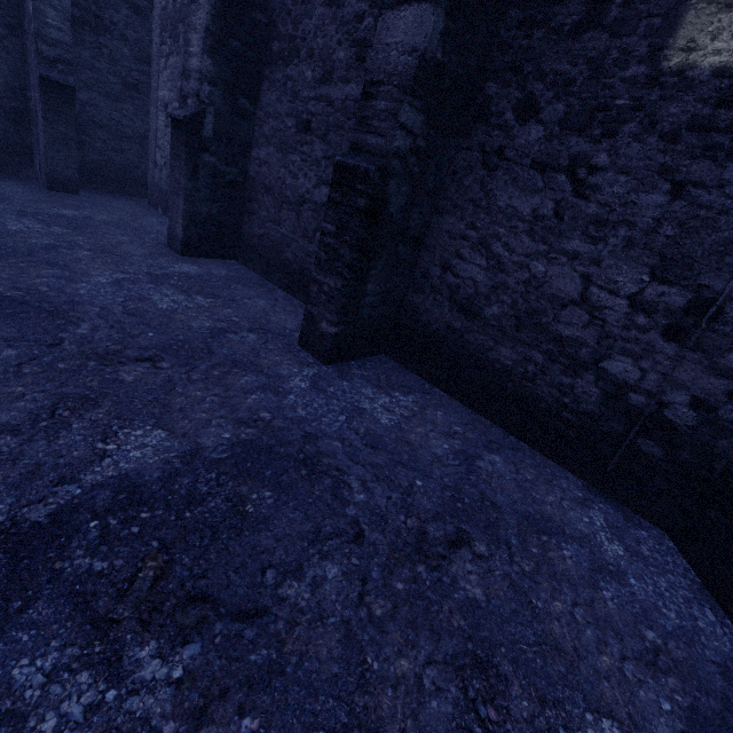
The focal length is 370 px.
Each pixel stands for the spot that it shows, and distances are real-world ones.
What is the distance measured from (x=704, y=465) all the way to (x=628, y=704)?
89.3 inches

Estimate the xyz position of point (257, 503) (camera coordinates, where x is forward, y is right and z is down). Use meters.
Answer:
(2.54, -0.76, 0.95)

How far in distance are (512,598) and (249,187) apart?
7.57 meters

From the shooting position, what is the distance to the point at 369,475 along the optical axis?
10.2 feet

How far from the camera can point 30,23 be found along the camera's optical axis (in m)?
7.39

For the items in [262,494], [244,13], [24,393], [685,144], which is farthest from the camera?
[244,13]

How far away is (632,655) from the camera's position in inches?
91.7

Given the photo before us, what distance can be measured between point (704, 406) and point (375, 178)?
3729 millimetres

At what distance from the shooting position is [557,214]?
3779mm

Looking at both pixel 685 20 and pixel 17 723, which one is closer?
pixel 17 723

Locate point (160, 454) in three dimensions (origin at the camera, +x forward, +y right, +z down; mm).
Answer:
(2676, -1501, 640)

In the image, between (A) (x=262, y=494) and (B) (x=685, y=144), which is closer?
(A) (x=262, y=494)

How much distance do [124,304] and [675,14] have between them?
6164 mm

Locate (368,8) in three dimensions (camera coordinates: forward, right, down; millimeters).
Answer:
(4836, 23, -4723)

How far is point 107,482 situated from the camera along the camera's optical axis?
2350mm

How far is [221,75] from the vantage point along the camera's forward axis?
6008 millimetres

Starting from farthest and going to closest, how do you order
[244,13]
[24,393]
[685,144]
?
1. [244,13]
2. [685,144]
3. [24,393]

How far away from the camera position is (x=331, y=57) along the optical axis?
5348mm

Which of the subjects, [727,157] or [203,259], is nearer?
[727,157]

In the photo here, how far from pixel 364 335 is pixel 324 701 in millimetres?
3817

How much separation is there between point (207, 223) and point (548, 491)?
7.12 metres

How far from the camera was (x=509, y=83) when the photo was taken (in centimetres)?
389

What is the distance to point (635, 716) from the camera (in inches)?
79.3
